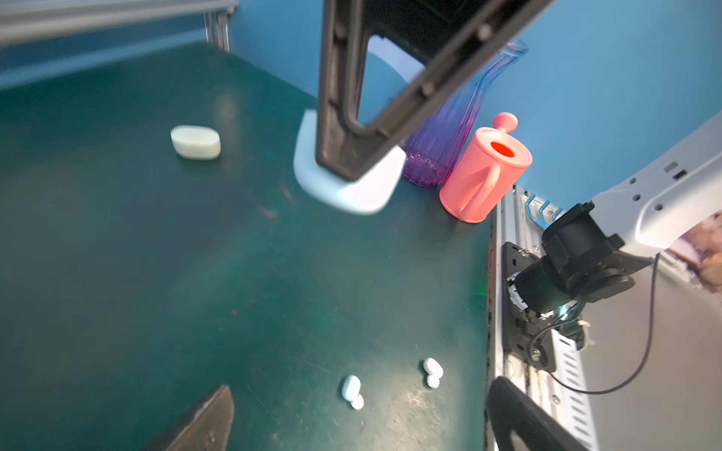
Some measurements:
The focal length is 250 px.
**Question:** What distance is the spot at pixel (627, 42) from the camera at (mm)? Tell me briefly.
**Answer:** The spot at pixel (627, 42) sits about 398mm away.

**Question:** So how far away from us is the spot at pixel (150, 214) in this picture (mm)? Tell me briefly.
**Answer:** Depth: 296mm.

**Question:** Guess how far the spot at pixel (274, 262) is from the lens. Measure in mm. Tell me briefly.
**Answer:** It's roughly 307mm from the lens.

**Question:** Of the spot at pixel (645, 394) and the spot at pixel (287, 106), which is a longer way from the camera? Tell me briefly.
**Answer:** The spot at pixel (287, 106), it's more distant.

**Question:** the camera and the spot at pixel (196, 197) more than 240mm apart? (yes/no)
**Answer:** Yes.

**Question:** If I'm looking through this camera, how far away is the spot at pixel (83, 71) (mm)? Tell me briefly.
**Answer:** I'd say 400mm.

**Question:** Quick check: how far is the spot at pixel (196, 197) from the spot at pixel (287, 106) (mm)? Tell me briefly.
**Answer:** I'd say 283mm.

